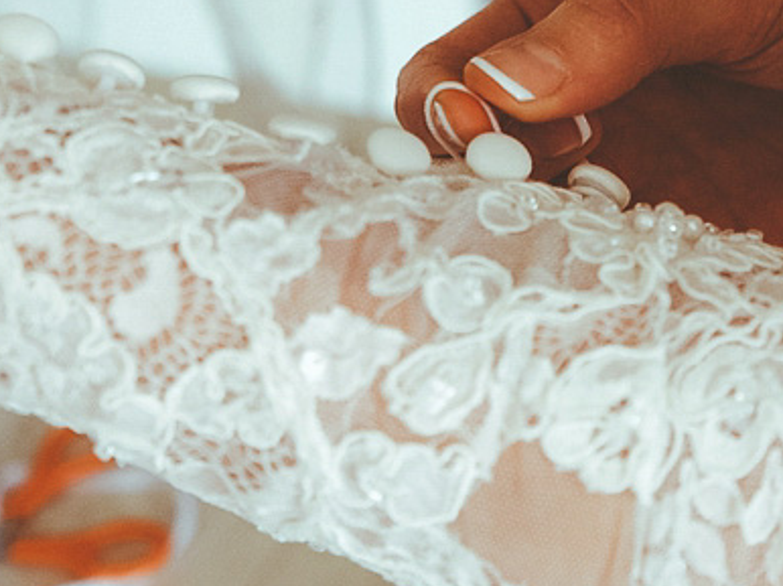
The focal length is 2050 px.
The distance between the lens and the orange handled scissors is 71.5 centimeters.
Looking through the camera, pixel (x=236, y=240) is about 56.7 centimeters away.
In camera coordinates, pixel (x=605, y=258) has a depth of 56.7 centimeters.
